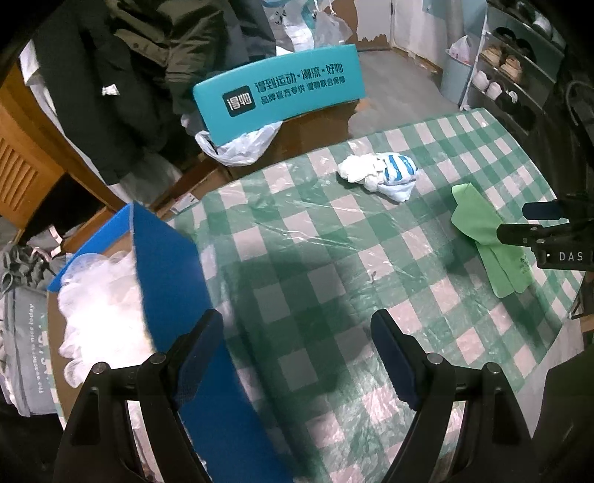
Question: Depth-wise, which is further back, the blue box located at (175, 282) or the table located at (297, 260)?
Answer: The table

Question: How far is the teal sign located at (278, 91) from where the picture was taken, in cm?
Answer: 35.3 cm

Question: Answer this for the image: the plastic bag located at (238, 145) closer to the camera than the spot at pixel (255, 300)? (Y/N)
Answer: N

